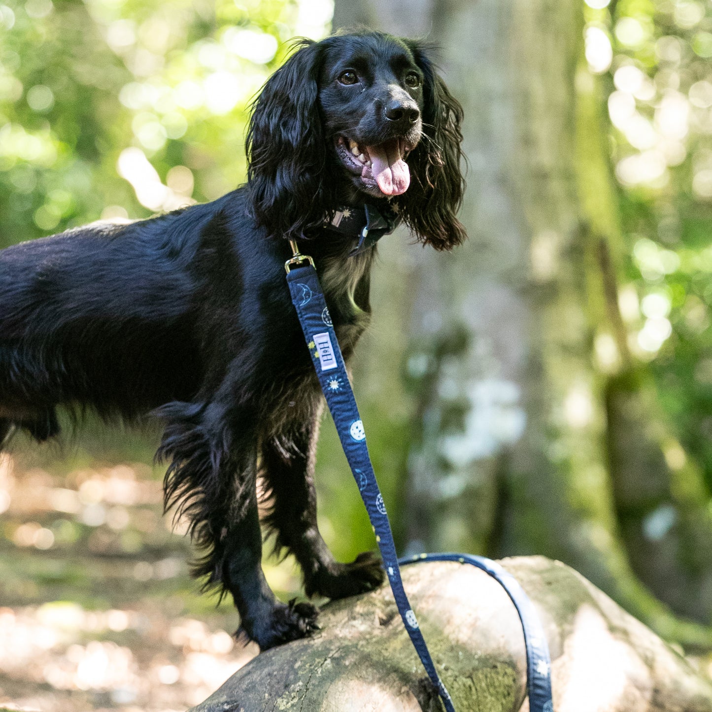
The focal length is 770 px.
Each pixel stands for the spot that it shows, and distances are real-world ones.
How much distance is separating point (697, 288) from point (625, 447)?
9.90 ft

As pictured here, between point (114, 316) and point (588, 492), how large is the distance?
2.59m

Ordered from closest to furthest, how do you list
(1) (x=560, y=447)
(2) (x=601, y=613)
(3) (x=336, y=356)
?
(3) (x=336, y=356) < (2) (x=601, y=613) < (1) (x=560, y=447)

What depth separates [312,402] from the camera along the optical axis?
8.66 ft

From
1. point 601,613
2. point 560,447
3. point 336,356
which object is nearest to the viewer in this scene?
point 336,356

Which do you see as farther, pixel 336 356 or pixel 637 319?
pixel 637 319

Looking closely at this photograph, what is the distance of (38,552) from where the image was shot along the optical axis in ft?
21.7

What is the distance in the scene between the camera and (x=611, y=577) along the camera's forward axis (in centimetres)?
379

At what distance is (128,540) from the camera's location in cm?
723

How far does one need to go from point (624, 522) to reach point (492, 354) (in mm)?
1246

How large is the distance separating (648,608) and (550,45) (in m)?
3.04

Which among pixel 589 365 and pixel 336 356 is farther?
pixel 589 365

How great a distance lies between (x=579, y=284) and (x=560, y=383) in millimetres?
586

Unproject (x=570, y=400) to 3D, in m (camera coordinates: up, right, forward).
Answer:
(-0.24, 1.15, 4.11)

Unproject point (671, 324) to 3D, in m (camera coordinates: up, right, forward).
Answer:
(0.29, 2.87, 7.00)

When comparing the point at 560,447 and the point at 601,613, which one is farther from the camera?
the point at 560,447

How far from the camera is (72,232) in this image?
2.83 metres

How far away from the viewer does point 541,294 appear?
4176 millimetres

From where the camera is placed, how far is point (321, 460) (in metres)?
4.53

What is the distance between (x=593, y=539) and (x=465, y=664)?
186 centimetres

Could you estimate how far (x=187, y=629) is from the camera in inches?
200

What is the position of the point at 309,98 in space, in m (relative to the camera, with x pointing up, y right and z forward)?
(0.79, -0.14, 2.37)

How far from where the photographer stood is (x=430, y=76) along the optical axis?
2.61 metres
